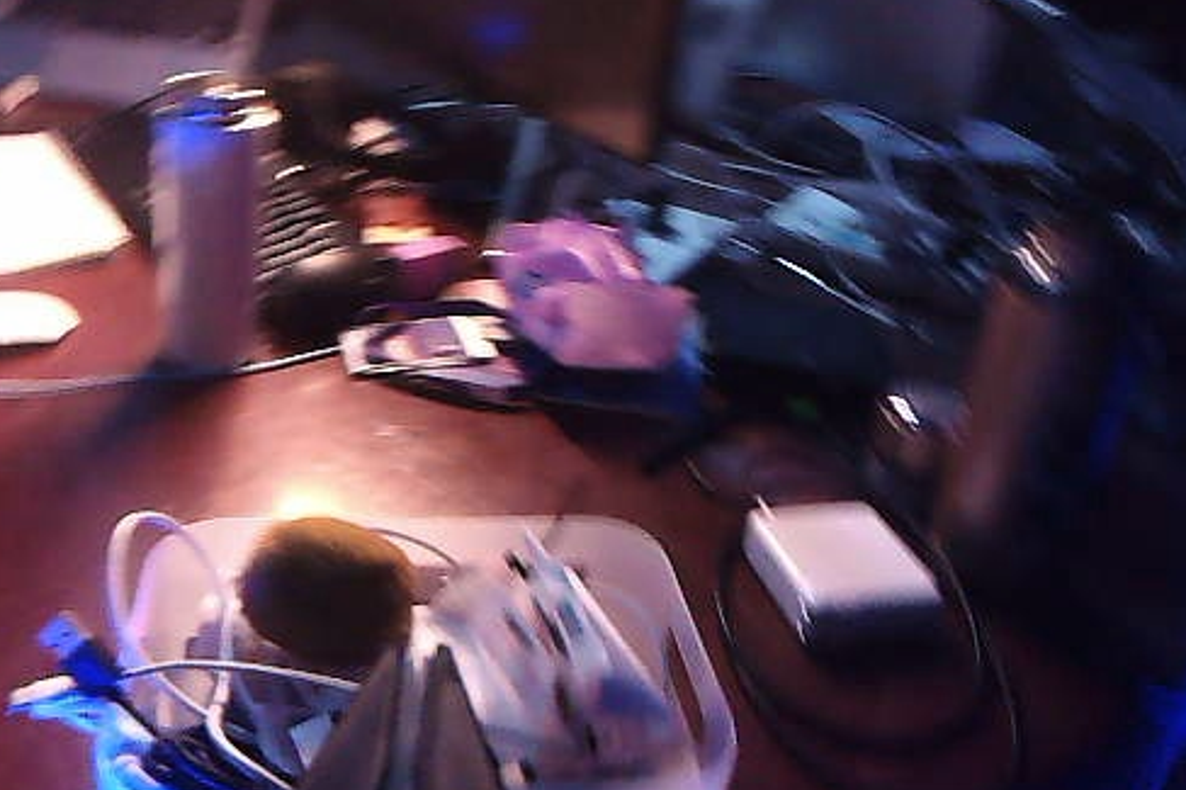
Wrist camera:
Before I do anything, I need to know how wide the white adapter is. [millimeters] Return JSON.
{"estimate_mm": 91}

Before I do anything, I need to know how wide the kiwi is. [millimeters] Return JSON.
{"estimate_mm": 68}

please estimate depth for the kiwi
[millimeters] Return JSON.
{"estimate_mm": 432}

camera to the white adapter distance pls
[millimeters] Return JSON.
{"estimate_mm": 580}

